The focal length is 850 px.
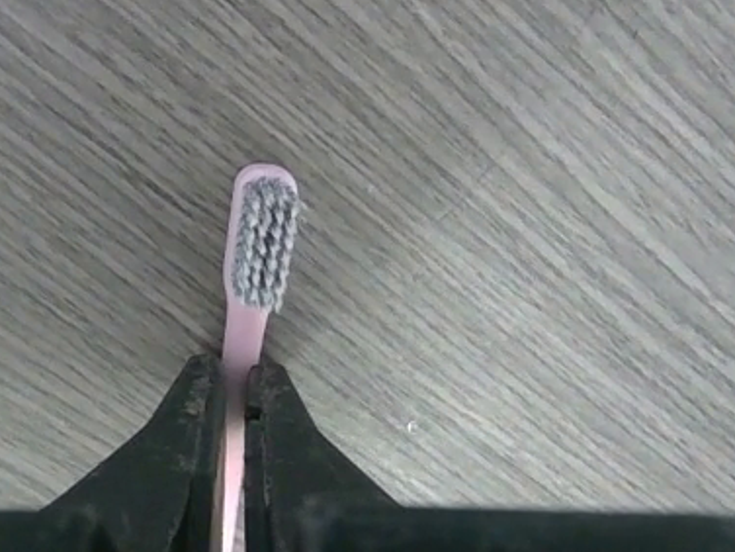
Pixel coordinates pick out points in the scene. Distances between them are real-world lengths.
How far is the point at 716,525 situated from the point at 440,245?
11.0cm

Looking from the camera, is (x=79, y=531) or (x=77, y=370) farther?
(x=77, y=370)

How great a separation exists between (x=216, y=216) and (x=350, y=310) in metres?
0.03

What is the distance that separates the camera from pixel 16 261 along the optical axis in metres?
0.14

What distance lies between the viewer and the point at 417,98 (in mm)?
136

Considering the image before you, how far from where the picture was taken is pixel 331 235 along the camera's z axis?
0.14 metres

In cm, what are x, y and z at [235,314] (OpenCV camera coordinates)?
(-2.3, 0.7, 14.3)

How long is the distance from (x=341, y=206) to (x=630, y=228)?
0.05 metres

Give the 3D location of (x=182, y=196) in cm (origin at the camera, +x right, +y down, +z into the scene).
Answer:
(-3.0, -1.3, 13.5)

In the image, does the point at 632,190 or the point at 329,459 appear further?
the point at 632,190

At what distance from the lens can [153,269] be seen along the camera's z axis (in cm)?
13.9

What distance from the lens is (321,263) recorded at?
144 mm

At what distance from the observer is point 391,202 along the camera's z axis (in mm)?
142

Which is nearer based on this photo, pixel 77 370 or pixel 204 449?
pixel 204 449

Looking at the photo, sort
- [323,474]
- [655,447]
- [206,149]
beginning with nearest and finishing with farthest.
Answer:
1. [323,474]
2. [206,149]
3. [655,447]

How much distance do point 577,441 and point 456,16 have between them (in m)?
0.08

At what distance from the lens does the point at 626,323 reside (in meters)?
0.16

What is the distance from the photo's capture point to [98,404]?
147 millimetres

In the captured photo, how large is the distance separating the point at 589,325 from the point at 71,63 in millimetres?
99

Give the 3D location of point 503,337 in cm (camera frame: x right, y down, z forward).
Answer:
(2.3, 1.1, 15.5)

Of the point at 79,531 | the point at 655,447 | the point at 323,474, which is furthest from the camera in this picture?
the point at 655,447

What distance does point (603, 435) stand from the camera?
0.17 metres

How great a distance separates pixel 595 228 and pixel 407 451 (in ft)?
0.17
